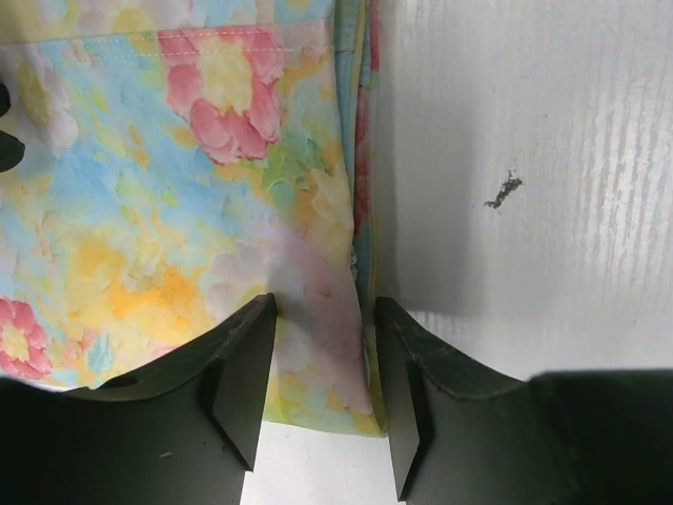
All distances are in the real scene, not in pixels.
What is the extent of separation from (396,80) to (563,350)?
0.104 metres

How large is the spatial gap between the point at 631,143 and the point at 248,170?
11.3 cm

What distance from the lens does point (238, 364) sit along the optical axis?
103 millimetres

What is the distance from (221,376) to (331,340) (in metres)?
0.065

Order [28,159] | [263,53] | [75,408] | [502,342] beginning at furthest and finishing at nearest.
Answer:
[28,159] > [502,342] > [263,53] > [75,408]

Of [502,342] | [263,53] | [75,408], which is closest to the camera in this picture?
[75,408]

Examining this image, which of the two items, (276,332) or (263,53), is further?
(276,332)

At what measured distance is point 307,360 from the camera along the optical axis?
0.156 metres

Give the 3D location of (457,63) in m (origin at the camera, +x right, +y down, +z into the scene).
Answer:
(0.033, -0.054, 0.114)

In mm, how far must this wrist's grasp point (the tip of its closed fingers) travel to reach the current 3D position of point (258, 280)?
26

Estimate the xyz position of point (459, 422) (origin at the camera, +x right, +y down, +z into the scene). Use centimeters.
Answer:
(1.5, 2.1, 5.2)

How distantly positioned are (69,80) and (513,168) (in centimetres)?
16.0

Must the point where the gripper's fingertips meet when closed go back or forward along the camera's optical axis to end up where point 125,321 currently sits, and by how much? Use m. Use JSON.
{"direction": "forward", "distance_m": 0.024}

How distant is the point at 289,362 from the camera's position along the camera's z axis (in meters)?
0.159

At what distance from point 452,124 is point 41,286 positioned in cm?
18.7

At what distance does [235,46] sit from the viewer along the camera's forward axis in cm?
12.5

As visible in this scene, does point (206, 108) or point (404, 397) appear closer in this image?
point (404, 397)

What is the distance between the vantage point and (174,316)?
0.166 metres

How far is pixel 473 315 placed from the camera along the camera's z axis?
144mm

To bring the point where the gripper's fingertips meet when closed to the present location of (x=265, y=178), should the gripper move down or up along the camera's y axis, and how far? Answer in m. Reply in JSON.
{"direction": "up", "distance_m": 0.043}

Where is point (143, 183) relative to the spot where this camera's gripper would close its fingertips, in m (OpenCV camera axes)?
(-0.068, -0.045, 0.006)

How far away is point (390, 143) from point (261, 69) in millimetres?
45

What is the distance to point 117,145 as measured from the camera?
6.07 inches

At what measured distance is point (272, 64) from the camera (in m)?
0.122

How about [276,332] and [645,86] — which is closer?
[645,86]

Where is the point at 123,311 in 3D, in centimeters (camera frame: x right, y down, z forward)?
(-9.1, 2.3, 17.2)

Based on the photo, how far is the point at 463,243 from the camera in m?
0.135
